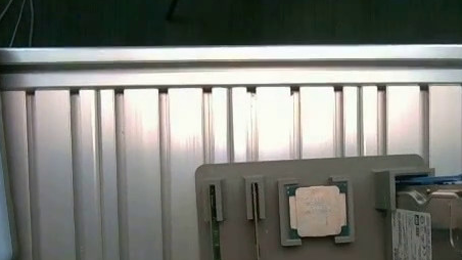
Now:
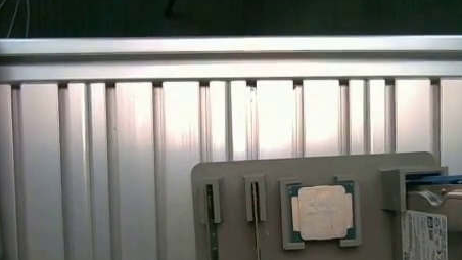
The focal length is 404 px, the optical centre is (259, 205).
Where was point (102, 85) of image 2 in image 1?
[111, 91]
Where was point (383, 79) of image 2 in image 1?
[375, 85]
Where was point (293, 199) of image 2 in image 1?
[291, 198]
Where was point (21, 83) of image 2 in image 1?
[35, 89]
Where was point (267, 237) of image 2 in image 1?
[266, 235]
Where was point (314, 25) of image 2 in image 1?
[312, 28]
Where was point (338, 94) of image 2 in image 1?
[333, 100]
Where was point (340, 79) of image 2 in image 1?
[335, 85]
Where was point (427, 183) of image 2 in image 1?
[415, 184]
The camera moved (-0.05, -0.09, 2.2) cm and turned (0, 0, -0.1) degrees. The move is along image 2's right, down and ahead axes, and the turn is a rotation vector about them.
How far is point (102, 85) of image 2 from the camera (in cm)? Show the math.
Match in image 1: (111, 91)
Lens distortion: small
Without the rotation = (111, 91) rotated by (0, 0, 0.1) degrees = (111, 91)
Shift in x = 111 - 102 = 9 px, too small to triangulate
Depth ≈ 34.2 cm
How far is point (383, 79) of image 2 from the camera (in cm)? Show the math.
Match in image 1: (375, 85)
Lens distortion: small
Without the rotation = (375, 85) rotated by (0, 0, 0.1) degrees = (375, 85)
Shift in x = 375 - 383 = -8 px, too small to triangulate
Depth ≈ 34.8 cm
